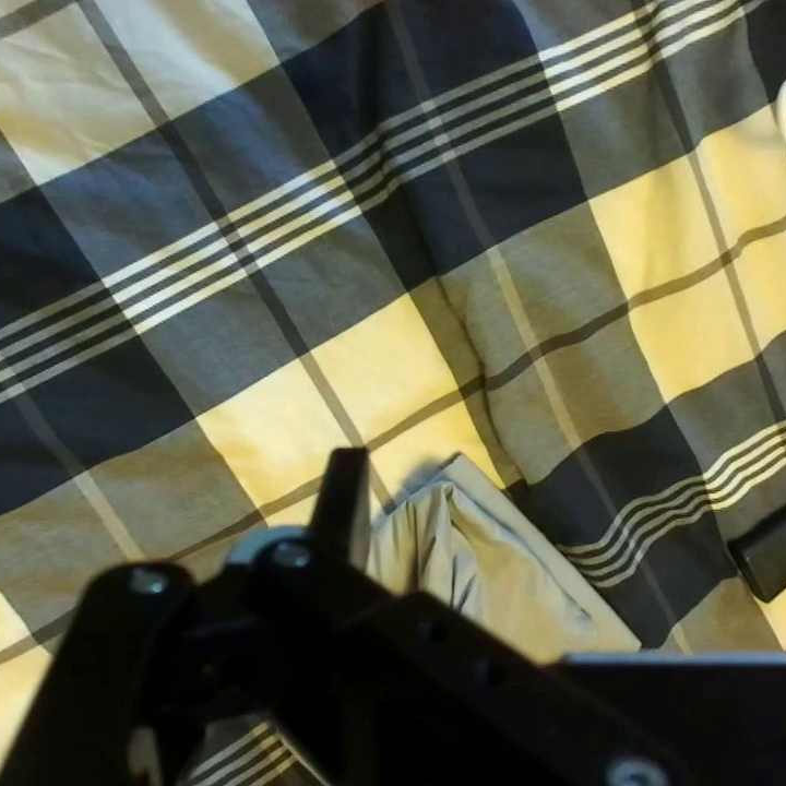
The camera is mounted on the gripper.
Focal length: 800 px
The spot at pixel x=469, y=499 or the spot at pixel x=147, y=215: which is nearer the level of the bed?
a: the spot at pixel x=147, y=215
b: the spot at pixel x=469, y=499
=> a
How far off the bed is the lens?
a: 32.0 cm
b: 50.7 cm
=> b
